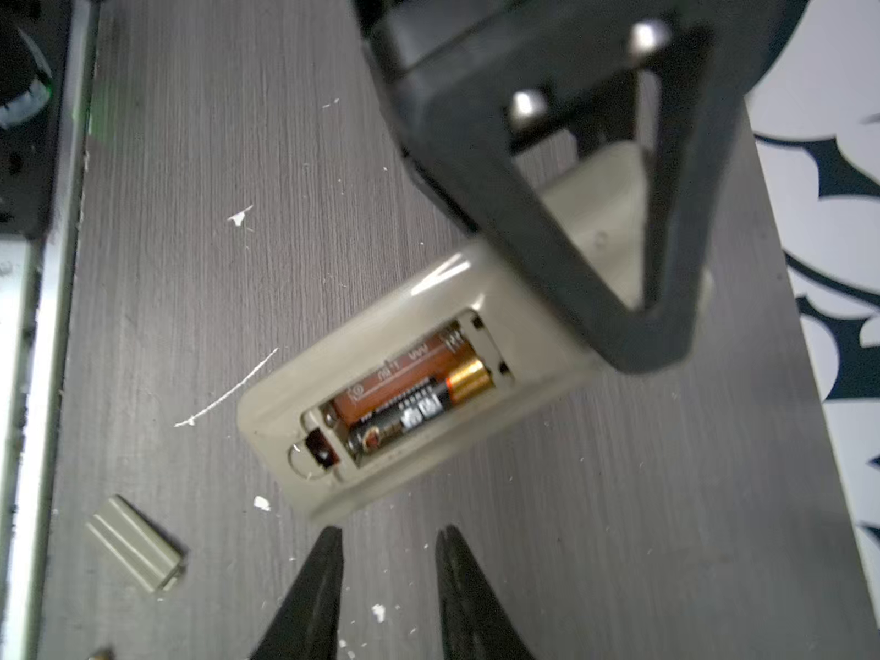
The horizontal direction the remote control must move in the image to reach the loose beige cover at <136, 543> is left.
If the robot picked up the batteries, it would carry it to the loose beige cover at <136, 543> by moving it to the left in the frame.
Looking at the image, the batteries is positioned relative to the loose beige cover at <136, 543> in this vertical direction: up.
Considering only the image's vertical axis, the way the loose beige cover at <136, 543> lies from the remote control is down.
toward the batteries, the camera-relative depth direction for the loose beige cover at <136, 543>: closer
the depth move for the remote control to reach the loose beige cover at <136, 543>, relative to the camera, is farther
